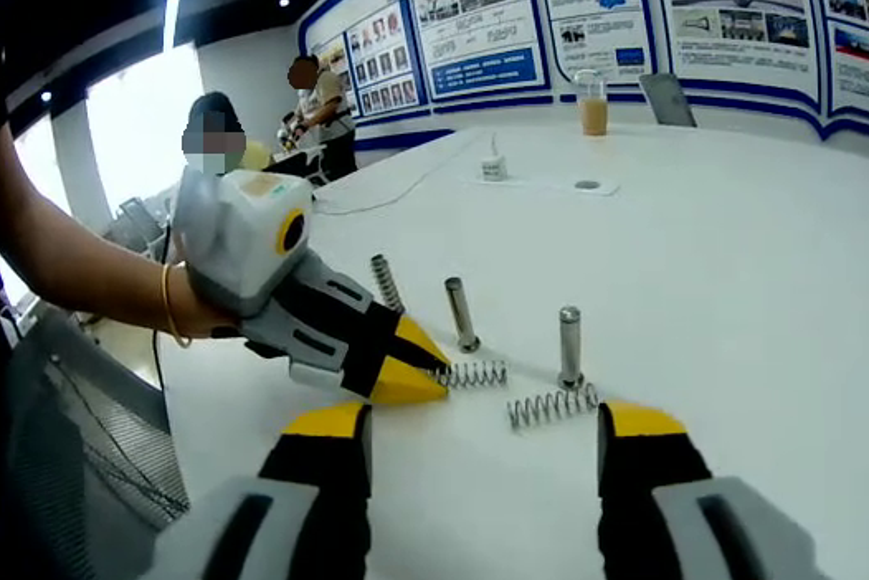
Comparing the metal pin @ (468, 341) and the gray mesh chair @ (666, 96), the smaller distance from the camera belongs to the metal pin.
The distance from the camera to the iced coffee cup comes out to 31.3 in.
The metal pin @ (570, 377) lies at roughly 7.7 in from the camera.
